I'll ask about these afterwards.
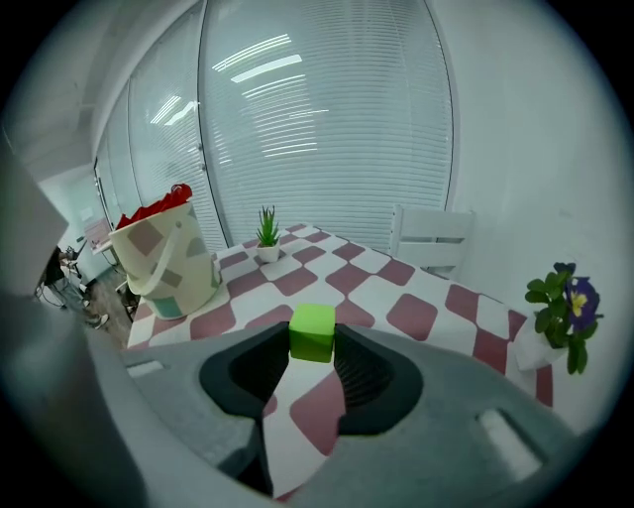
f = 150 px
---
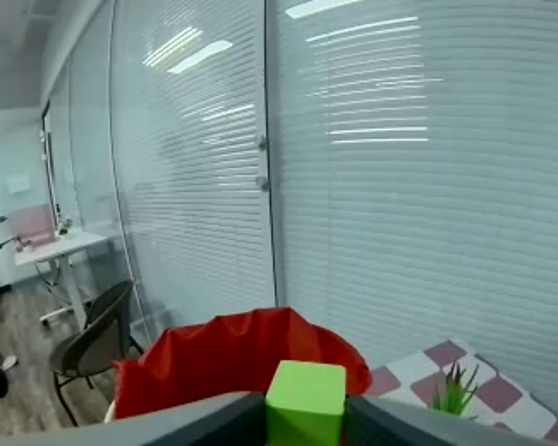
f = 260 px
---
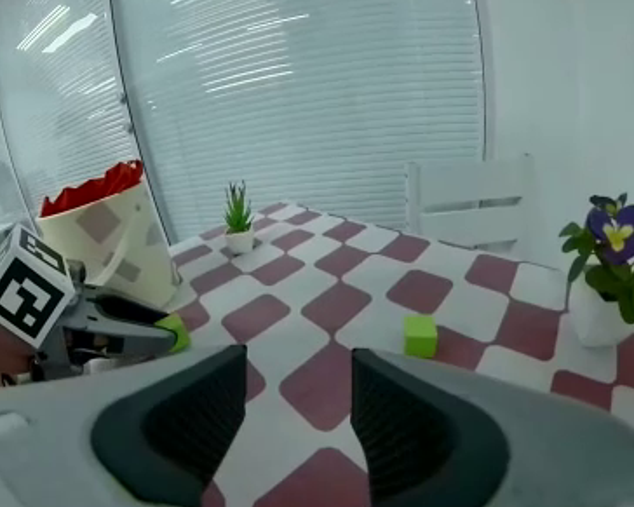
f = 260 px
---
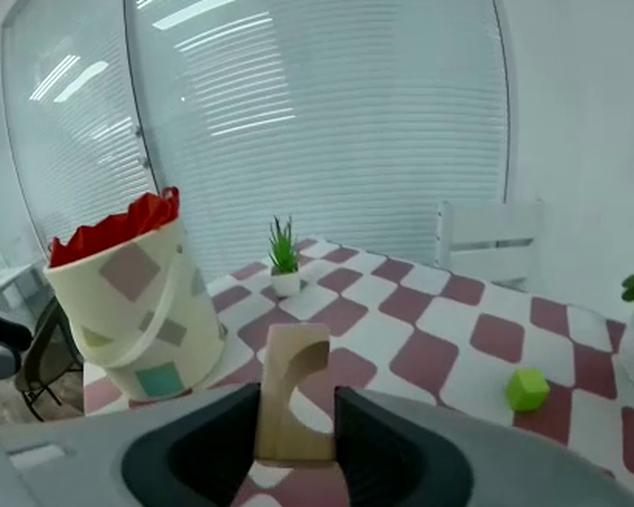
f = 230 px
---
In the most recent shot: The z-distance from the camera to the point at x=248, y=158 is 64.4 cm.
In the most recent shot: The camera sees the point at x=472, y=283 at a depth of 37.9 cm.
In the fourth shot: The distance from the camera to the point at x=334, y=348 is 28.5 cm.
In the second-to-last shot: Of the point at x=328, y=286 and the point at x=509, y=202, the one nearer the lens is the point at x=328, y=286.
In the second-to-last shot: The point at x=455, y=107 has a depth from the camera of 58.5 cm.
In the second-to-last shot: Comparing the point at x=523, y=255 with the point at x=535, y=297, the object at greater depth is the point at x=523, y=255.
